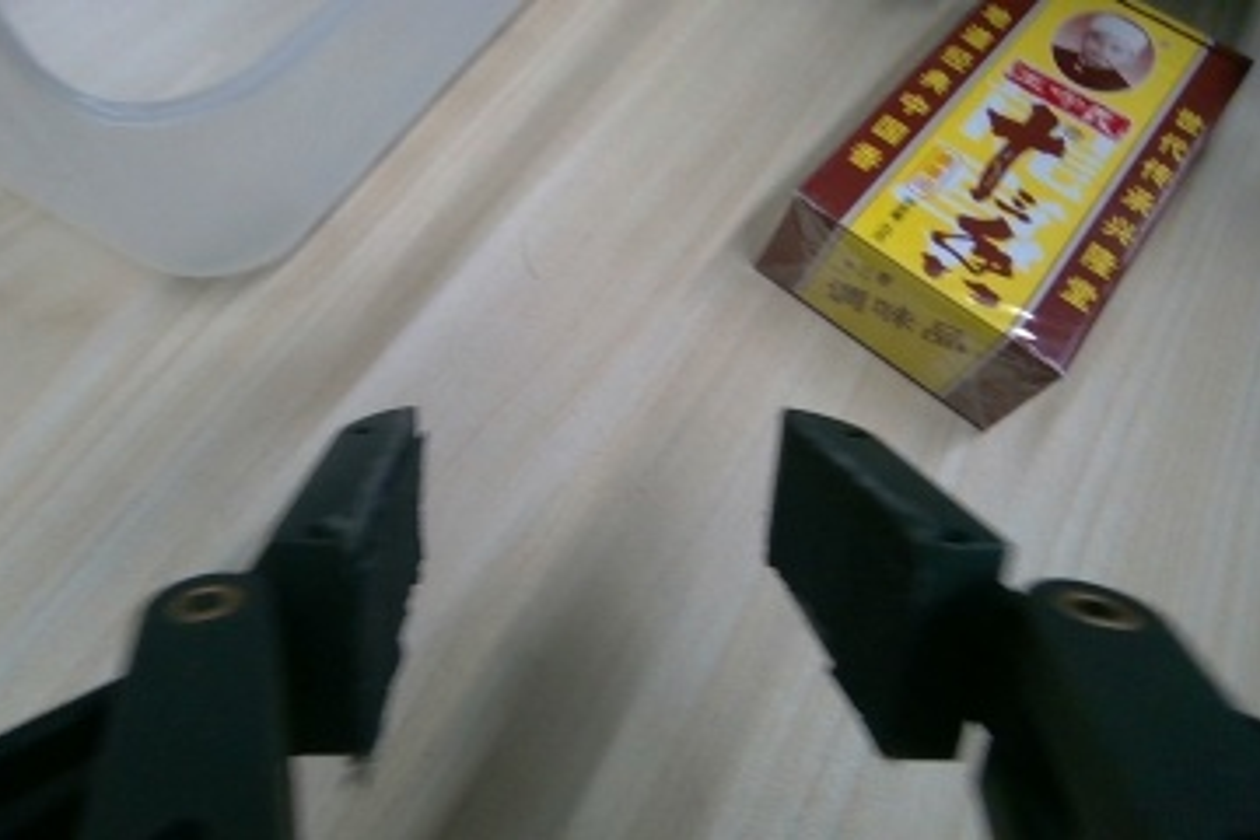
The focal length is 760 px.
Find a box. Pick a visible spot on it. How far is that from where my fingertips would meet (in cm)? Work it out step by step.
Where the fingertips would meet: at (596, 470), depth ≈ 11.4 cm
Box: at (967, 222), depth ≈ 14.7 cm
Forward = object depth - fingertip depth = 14.7 - 11.4 = 3.3 cm
Right of the fingertips ≈ 7.5 cm
Down from the fingertips ≈ -4.6 cm
Straight-line distance = √(forward² + right² + down²) = √(3.3² + 7.5² + (-4.6)²) = 9.4 cm
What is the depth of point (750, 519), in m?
0.141
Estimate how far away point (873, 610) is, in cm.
7.6
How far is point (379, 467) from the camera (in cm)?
8.3
